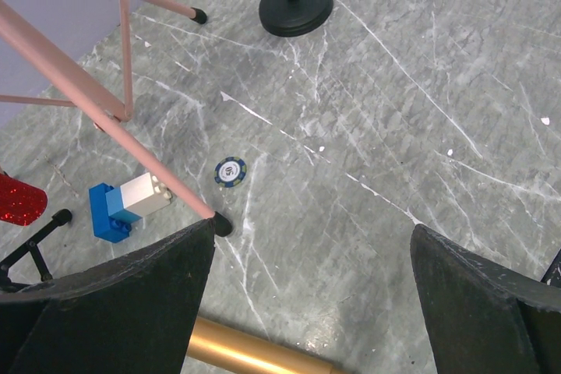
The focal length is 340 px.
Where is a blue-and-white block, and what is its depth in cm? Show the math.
Pixel: (141, 196)
Opposite edges: (128, 181), (145, 215)
Size in pixels = sqrt((145 - 128)**2 + (215 - 181)**2) = 38 px
Real size ~ 4.3 cm
Distance = focal length * real size / size in pixels = 340 * 4.3 / 38 = 38.5 cm
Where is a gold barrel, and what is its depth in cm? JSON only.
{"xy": [224, 347], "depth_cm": 29.6}
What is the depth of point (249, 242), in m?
0.365
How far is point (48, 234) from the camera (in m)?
0.419
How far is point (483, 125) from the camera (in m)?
0.368
